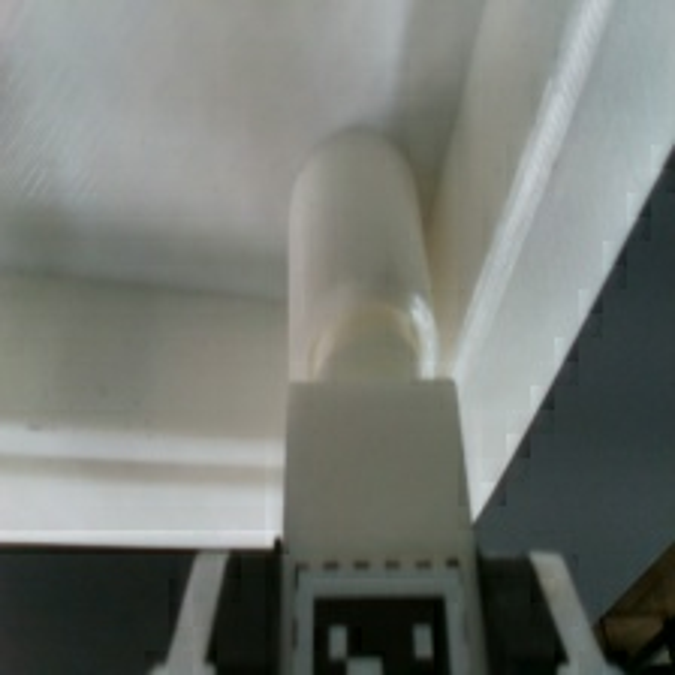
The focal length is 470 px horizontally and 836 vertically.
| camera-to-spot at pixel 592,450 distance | 19 cm |
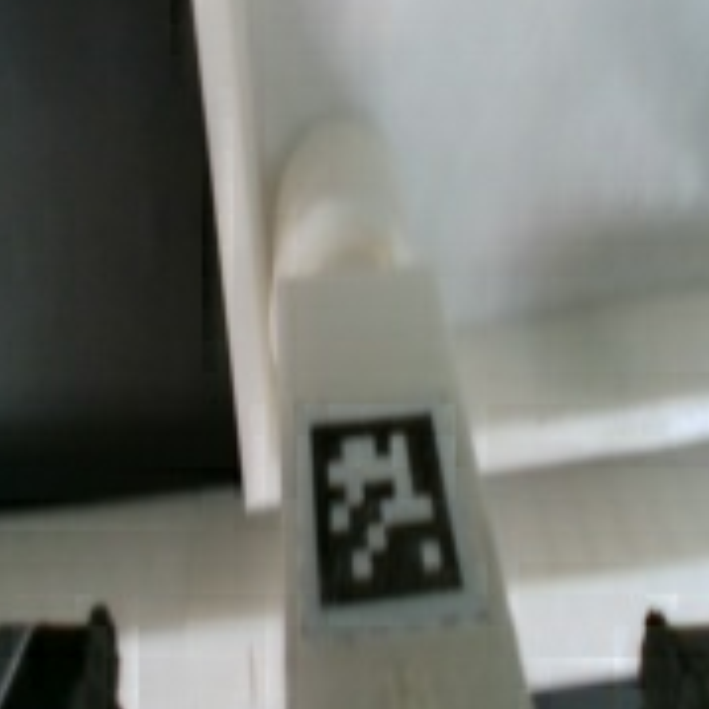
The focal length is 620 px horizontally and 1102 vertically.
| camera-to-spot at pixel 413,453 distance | 10 cm |
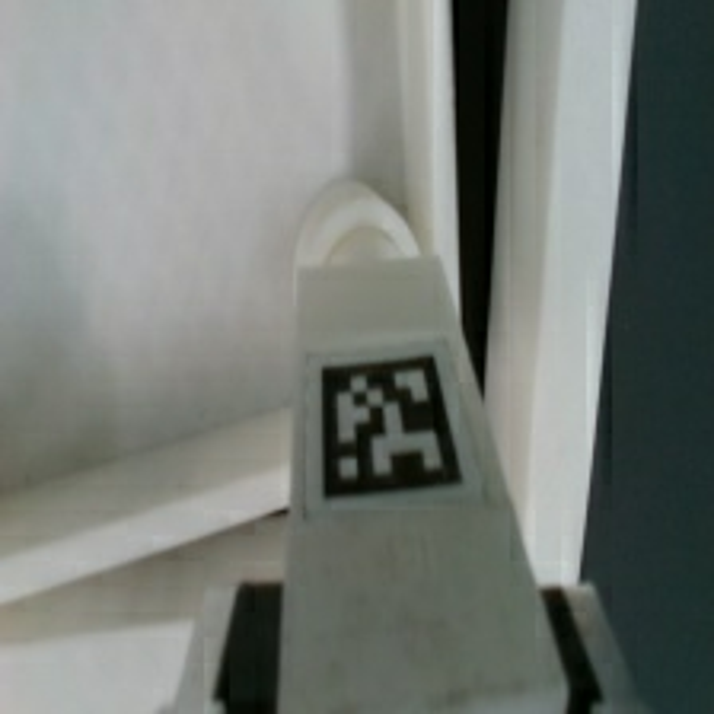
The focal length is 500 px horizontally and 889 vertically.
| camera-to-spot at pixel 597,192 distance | 14 cm |
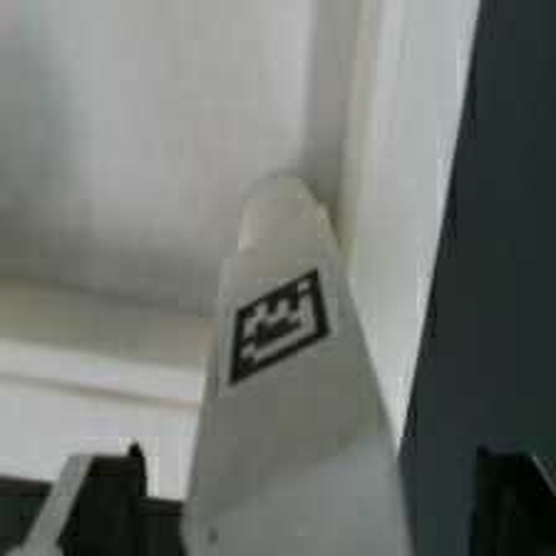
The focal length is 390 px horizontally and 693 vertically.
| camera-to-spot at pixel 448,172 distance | 12 cm |
